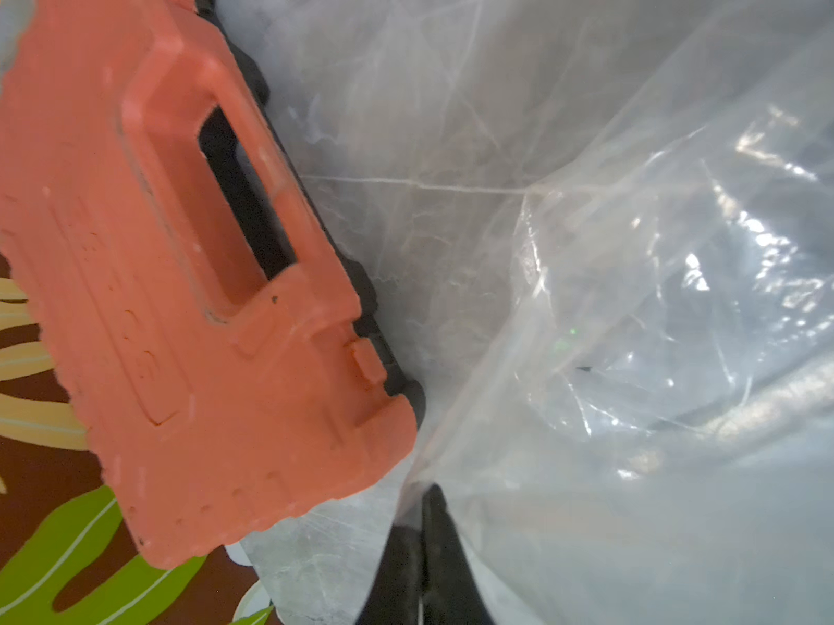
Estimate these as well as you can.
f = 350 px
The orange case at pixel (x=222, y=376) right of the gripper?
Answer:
No.
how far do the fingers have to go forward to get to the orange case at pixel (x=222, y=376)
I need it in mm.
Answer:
Around 63 millimeters.
